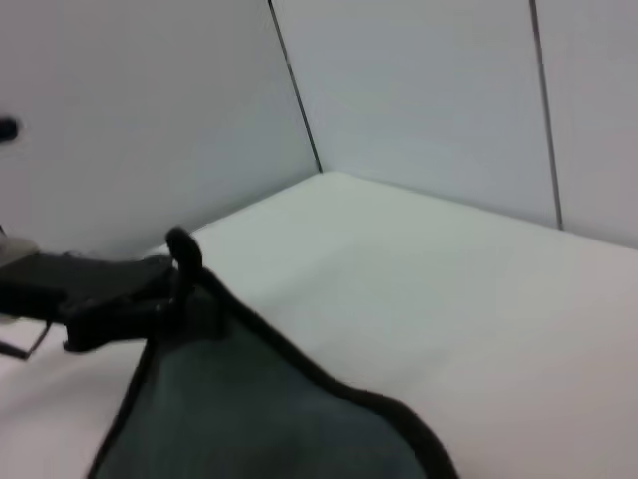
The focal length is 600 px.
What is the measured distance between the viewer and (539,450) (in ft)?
1.050

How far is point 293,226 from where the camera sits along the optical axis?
700mm

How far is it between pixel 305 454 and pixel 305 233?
0.364m

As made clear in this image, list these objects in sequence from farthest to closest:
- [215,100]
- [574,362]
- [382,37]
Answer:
[215,100] > [382,37] > [574,362]

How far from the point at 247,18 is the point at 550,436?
61.8 centimetres

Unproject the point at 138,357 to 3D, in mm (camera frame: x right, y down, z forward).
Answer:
(-162, 101, 526)

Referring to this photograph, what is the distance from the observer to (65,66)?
2.206ft

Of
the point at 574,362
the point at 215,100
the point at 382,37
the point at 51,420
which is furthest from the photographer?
the point at 215,100

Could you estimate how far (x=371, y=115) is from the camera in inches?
26.74

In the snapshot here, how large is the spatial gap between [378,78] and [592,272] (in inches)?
11.85

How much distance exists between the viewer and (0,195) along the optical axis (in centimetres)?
67.5

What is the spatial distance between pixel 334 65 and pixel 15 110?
0.353m

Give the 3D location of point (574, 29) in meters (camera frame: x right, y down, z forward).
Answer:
(0.171, -0.145, 0.418)

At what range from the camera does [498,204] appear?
0.571 metres

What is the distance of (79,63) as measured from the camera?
0.679 metres

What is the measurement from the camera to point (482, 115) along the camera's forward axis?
533 millimetres

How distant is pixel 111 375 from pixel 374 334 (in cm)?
22.8

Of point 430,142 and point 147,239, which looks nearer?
point 430,142

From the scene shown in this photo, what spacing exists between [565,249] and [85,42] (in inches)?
21.49

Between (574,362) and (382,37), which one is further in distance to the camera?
(382,37)

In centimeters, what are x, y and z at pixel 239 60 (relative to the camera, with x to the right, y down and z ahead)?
(-10.9, -22.9, 77.0)

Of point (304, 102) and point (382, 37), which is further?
point (304, 102)

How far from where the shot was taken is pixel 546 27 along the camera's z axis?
43.7cm
